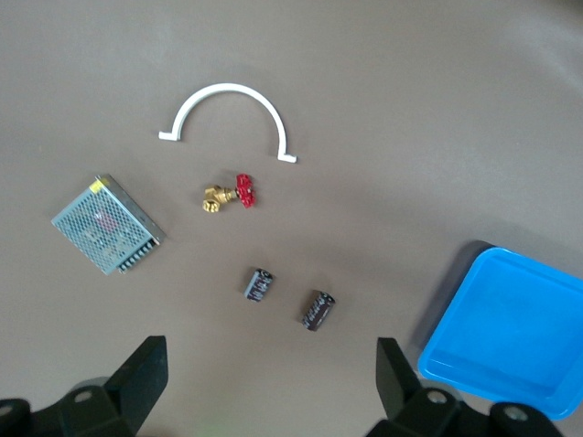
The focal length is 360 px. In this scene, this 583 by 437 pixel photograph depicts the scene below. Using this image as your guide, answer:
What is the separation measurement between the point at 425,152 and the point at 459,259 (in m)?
0.195

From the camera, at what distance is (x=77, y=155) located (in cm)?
52.8

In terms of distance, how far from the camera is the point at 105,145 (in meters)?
0.526

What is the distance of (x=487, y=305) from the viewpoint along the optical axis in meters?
0.619

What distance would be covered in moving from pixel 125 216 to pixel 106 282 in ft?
0.456

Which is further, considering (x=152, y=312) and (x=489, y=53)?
(x=152, y=312)

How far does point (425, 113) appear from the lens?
53.5cm

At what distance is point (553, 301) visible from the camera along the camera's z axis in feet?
2.039

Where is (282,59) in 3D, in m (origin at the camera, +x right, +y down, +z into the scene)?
(-0.013, -0.227, 0.508)

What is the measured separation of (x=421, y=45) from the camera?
1.676 feet

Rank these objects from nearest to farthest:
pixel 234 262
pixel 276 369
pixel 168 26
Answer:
pixel 168 26
pixel 234 262
pixel 276 369

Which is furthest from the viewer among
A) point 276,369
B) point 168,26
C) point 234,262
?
point 276,369

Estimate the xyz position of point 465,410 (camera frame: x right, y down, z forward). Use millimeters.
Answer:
(51, 57, 103)

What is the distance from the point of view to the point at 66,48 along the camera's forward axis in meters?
0.492

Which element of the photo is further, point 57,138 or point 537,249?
point 537,249

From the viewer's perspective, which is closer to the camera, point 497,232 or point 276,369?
point 497,232

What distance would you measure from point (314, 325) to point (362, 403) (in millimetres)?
211

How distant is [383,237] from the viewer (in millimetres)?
581

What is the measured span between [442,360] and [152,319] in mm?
522

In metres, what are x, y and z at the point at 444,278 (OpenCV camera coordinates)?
(0.262, 0.103, 0.603)

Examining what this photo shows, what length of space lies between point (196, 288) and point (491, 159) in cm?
52.1

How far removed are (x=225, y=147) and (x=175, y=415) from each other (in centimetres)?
50.0

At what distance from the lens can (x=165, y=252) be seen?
572 millimetres
